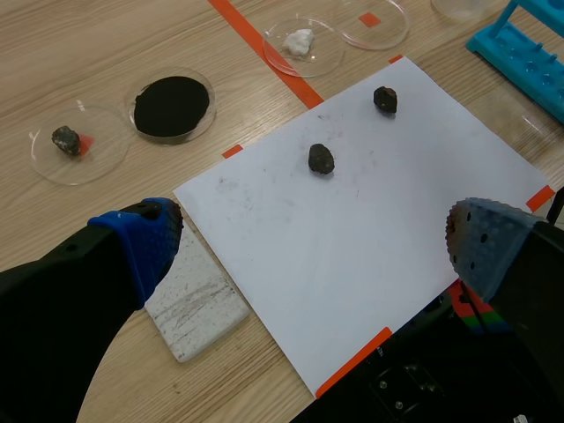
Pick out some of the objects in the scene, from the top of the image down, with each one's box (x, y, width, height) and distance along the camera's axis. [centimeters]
- blue test tube rack: [467, 0, 97, 123]; 37.3 cm
- clear petri dish: [333, 0, 77, 50]; 41.3 cm
- clear petri dish: [263, 17, 82, 61]; 39.1 cm
- white rock: [283, 29, 31, 27]; 37.9 cm
- white paper sheet: [174, 58, 372, 334]; 30.9 cm
- black powder: [134, 76, 76, 61]; 35.1 cm
- dark rock: [374, 86, 23, 28]; 35.0 cm
- clear petri dish: [30, 100, 101, 85]; 33.7 cm
- dark rock: [52, 126, 28, 30]; 31.8 cm
- dark rock: [308, 144, 27, 30]; 31.9 cm

